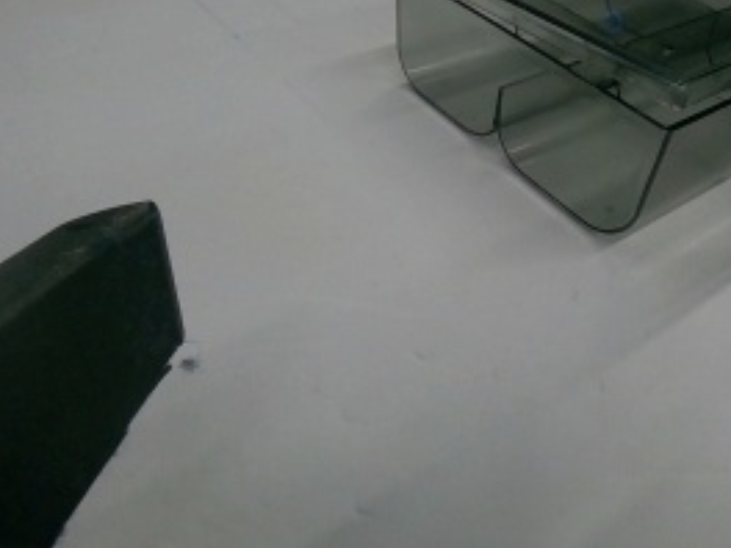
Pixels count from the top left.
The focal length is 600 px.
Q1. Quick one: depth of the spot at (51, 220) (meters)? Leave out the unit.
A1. 0.188

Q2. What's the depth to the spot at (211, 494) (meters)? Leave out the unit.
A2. 0.131

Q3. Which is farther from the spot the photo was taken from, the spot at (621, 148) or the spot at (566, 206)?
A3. spot at (566, 206)

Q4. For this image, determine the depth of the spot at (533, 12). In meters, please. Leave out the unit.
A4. 0.169

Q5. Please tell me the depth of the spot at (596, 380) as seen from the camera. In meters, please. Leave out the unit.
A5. 0.146

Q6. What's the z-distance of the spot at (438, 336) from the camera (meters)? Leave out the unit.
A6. 0.156

